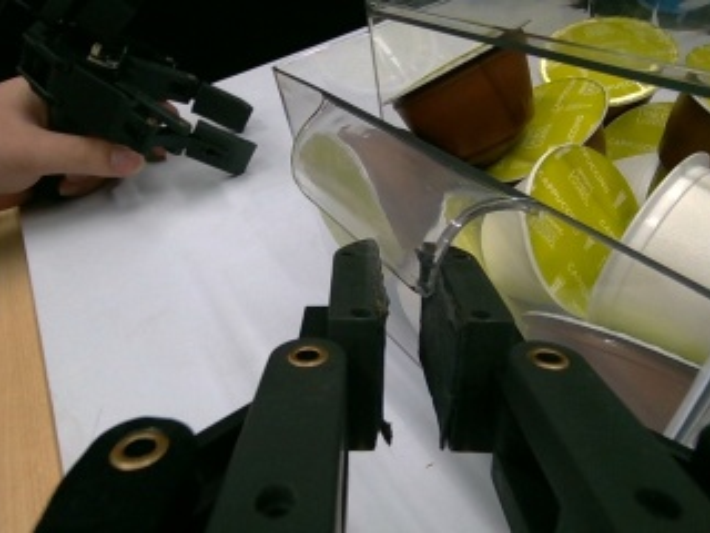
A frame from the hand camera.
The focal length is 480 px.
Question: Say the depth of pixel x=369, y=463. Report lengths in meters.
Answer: 0.163 m

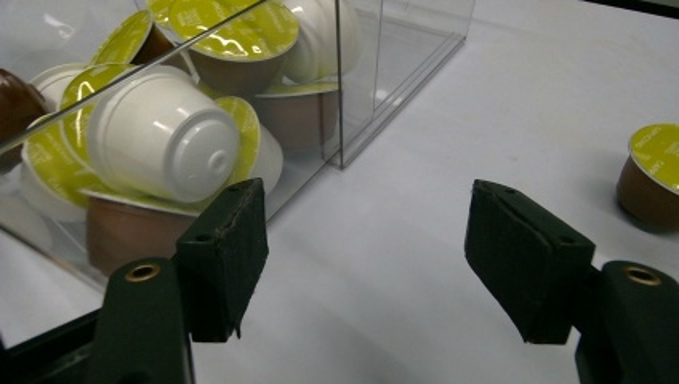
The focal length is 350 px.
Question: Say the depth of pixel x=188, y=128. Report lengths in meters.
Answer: 0.117 m

